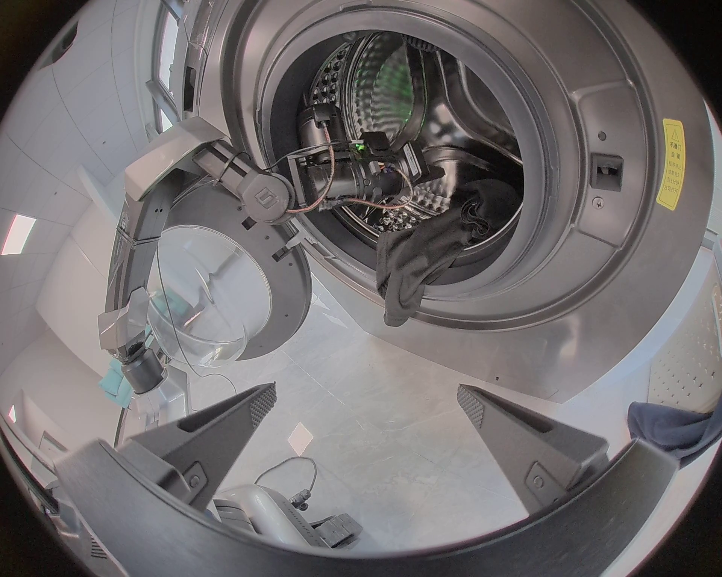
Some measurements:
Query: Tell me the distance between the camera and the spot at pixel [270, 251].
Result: around 0.323m
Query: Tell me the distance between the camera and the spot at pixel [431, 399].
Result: around 0.430m
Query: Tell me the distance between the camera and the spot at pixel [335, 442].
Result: around 0.457m
